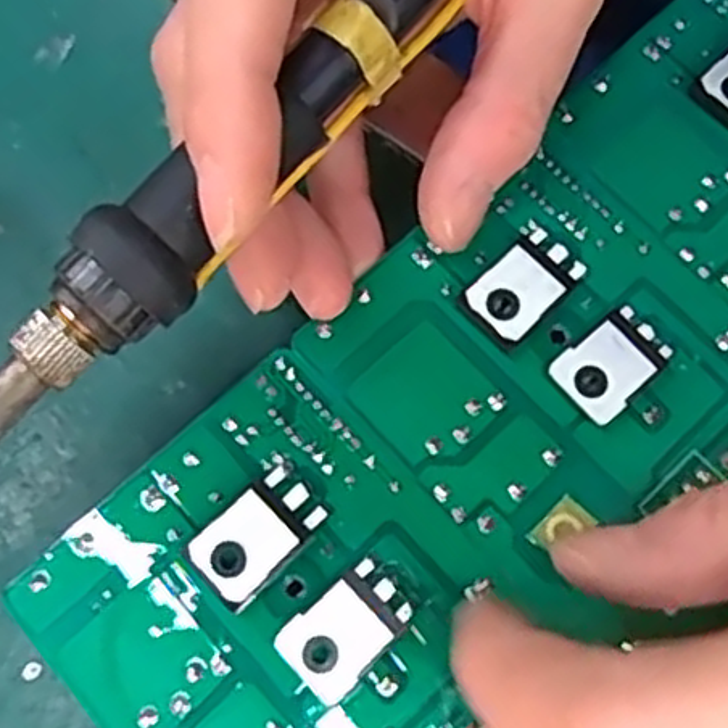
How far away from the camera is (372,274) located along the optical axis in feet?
0.68

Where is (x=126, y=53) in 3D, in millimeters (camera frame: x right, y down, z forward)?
(-59, -77, 241)

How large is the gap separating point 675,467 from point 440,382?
4.8cm

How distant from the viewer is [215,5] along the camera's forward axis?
15.0 cm

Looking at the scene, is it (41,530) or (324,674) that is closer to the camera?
(324,674)

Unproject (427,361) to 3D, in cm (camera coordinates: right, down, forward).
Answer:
(1.3, -0.1, 20.4)

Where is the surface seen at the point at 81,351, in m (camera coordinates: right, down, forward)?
(-0.048, -0.002, 0.168)

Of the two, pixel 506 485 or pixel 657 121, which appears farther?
pixel 657 121

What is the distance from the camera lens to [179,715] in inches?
7.26

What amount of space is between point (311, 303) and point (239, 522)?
0.144ft

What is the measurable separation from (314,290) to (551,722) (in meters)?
0.09

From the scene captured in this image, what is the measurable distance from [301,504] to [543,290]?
0.06 meters

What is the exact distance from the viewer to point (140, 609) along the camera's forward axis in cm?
18.8

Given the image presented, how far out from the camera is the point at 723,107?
21.6 cm

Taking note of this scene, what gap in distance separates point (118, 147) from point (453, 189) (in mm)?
88

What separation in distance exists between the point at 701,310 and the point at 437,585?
0.08m

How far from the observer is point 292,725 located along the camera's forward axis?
18.5cm

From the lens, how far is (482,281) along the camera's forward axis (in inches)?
7.97

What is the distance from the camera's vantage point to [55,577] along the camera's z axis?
189 mm

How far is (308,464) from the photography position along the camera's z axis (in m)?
0.20
